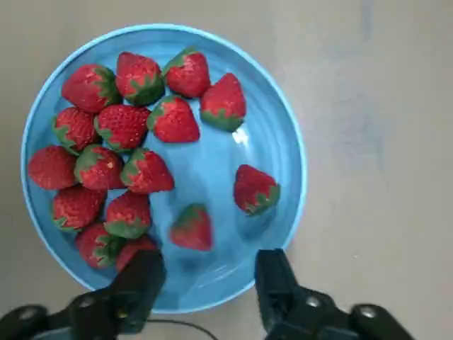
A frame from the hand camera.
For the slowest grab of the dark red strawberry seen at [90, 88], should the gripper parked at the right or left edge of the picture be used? Right
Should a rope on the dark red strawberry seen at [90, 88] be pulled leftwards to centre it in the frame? No
